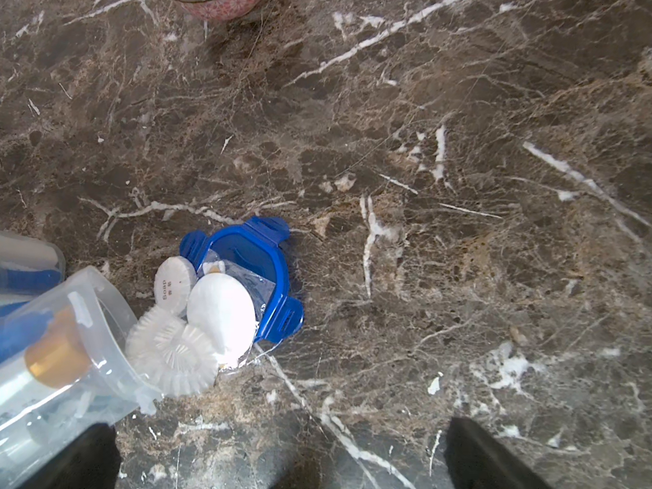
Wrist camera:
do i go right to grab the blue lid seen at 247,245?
No
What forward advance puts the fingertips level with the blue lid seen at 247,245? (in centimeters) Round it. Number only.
15
